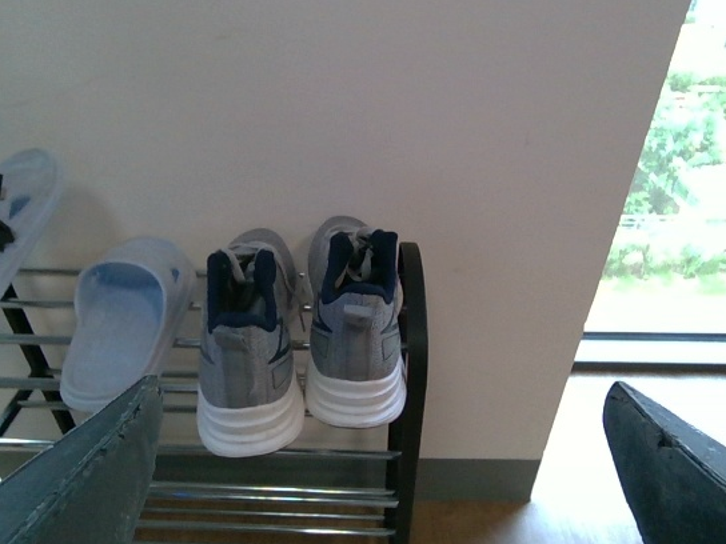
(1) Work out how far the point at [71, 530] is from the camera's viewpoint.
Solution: 2.7 in
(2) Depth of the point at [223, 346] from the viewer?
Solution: 15.6 in
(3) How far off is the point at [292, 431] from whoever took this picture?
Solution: 16.8 in
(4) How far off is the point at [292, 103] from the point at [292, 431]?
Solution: 12.4 in
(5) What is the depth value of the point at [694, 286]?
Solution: 52.0 in
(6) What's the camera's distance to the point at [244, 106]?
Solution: 20.9 in
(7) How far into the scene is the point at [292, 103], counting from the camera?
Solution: 20.9 in
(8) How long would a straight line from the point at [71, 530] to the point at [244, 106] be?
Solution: 20.1 in
